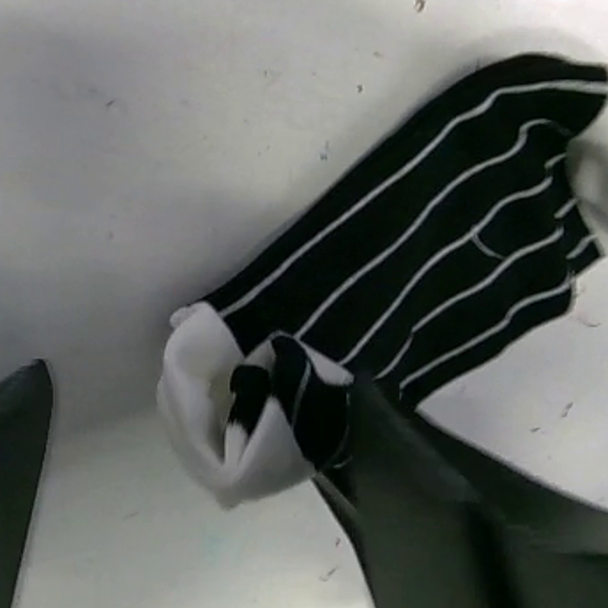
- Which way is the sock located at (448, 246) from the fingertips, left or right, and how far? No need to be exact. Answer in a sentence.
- Taken left-right from the claw, the sock located at (448, 246) is located 6 cm right.
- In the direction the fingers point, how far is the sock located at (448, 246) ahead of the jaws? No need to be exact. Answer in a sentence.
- Along the gripper's pointing direction, the sock located at (448, 246) lies ahead of the fingertips by 5 cm.
